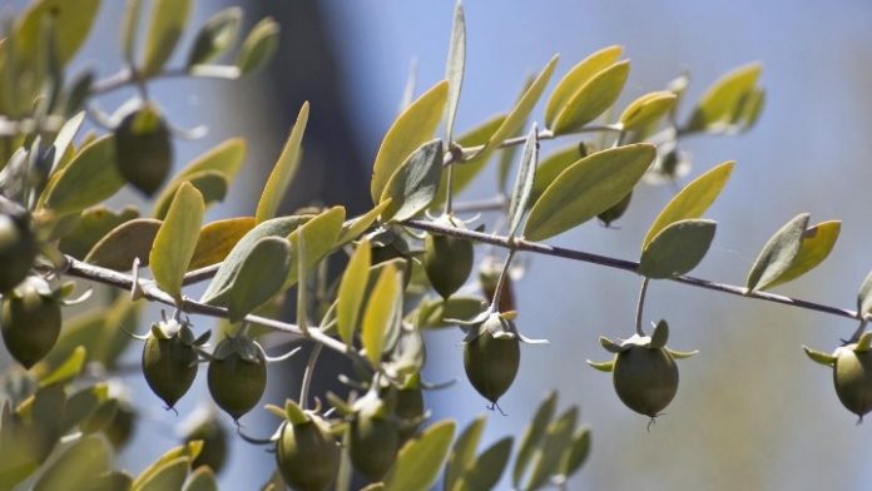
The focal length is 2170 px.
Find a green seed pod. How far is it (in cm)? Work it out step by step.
Location: (144, 149)
Edge pixels: (142, 107), (147, 194)
Apparent size = √((147 - 142)² + (194 - 107)²) = 87 px
Physical size ≈ 1.9 cm
Distance from the camera = focal length × physical size / apparent size = 2170 × 1.9 / 87 = 47.4 cm
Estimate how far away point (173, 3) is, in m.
0.557
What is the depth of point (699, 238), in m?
0.459
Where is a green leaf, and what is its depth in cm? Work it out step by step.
Location: (588, 189)
Edge pixels: (524, 233), (653, 145)
Apparent size = √((653 - 524)² + (233 - 145)²) = 156 px
Physical size ≈ 3.4 cm
Distance from the camera = focal length × physical size / apparent size = 2170 × 3.4 / 156 = 47.3 cm
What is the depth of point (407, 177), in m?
0.468
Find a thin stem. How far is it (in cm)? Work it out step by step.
Location: (620, 266)
Edge pixels: (406, 221), (853, 315)
Apparent size = √((853 - 406)² + (315 - 221)²) = 457 px
Physical size ≈ 9.7 cm
Distance from the camera = focal length × physical size / apparent size = 2170 × 9.7 / 457 = 46.1 cm
